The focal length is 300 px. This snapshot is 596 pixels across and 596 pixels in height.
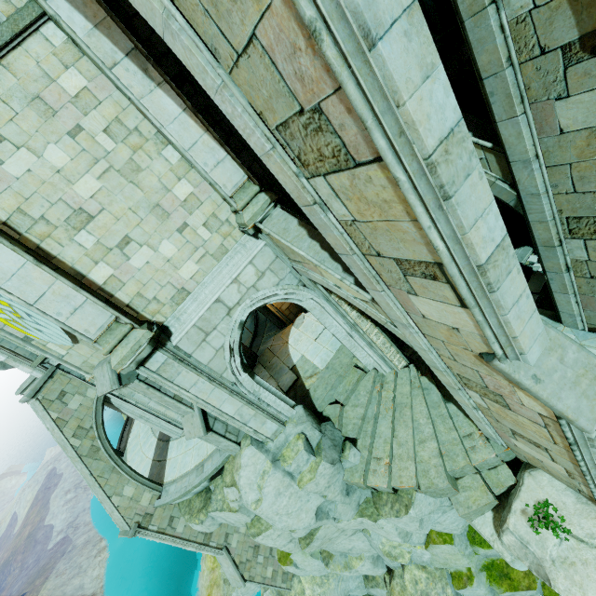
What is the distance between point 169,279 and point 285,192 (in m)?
3.72

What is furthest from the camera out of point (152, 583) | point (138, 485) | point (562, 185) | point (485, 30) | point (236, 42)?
point (152, 583)

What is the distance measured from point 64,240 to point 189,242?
2.36 m

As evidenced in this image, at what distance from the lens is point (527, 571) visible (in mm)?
10047

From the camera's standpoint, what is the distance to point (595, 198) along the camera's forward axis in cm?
575

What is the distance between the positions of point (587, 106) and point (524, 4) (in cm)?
184

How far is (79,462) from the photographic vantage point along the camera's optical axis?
11508mm

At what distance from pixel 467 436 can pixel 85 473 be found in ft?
45.5

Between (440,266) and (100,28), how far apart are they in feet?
22.3

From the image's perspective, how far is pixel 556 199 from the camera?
6.27m

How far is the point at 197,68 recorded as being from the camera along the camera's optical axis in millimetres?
3135

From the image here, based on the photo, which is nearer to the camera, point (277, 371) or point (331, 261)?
point (331, 261)

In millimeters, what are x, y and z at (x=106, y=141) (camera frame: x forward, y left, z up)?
(5891, 3783, 3102)

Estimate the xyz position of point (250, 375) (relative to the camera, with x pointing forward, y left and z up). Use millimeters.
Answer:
(8336, 1316, -2175)

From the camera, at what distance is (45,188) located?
5.62 meters

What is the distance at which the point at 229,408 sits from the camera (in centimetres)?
777

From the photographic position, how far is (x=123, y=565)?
3494cm

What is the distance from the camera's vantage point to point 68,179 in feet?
18.9

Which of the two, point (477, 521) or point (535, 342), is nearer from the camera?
point (535, 342)

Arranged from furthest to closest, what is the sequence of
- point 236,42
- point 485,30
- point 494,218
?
point 485,30 → point 494,218 → point 236,42

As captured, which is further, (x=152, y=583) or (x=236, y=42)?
(x=152, y=583)

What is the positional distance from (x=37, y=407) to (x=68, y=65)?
11.8 m

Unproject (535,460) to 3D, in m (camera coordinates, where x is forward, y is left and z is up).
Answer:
(7.09, -5.66, -3.87)
